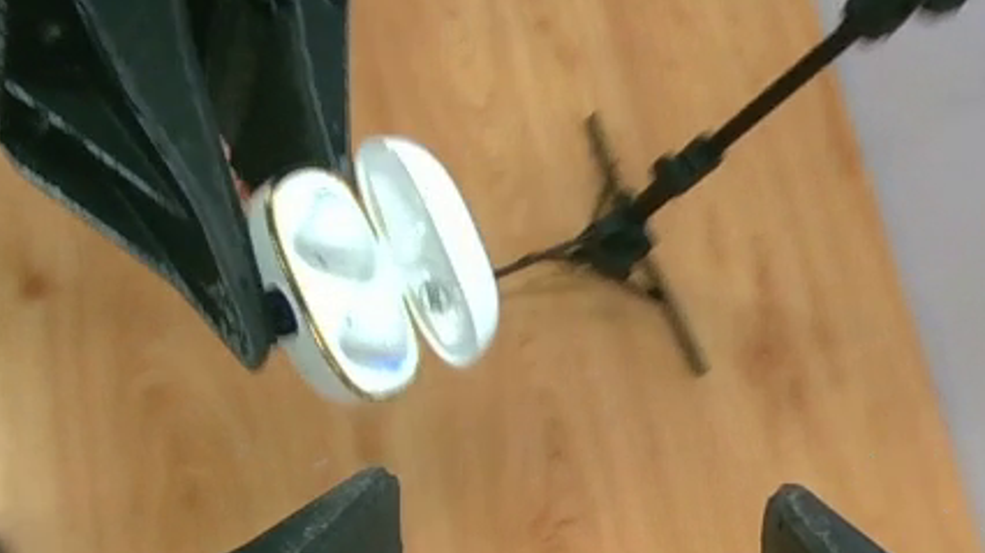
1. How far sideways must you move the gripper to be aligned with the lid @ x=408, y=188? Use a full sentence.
The sideways correction needed to align the end effector with the lid @ x=408, y=188 is 4.0 centimeters left.
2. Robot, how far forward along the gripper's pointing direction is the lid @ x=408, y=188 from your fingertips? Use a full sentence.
Depth-wise, along the approach, the lid @ x=408, y=188 lies in front of the fingers by 8.7 centimeters.
